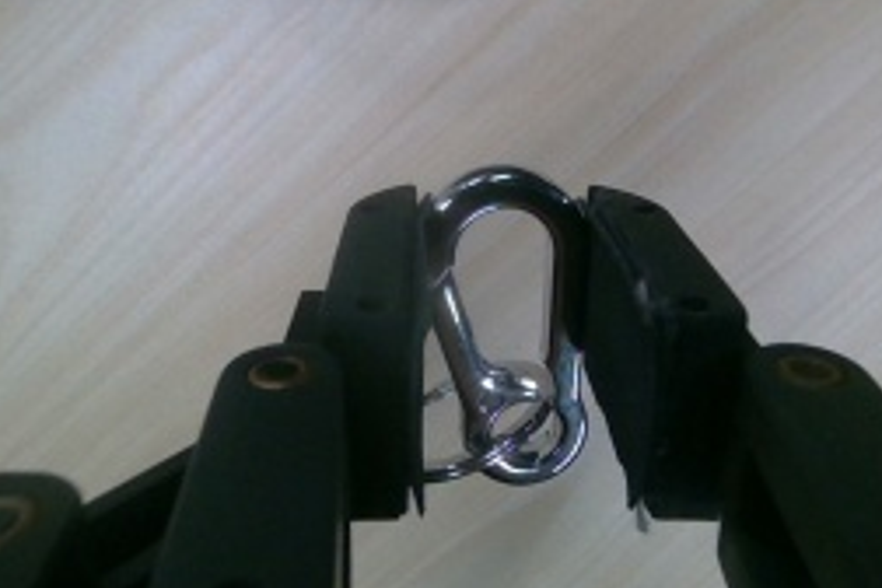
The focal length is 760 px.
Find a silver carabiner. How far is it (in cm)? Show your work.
Position in the image: (498, 386)
Edges: (505, 169), (505, 481)
Apparent span = 481 - 169 = 312 px
Real span ≈ 5.1 cm
Distance = focal length · real span / apparent span = 760 · 5.1 / 312 = 12.4 cm
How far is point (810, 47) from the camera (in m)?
0.220
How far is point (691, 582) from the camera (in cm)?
24.7
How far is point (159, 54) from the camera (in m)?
0.208
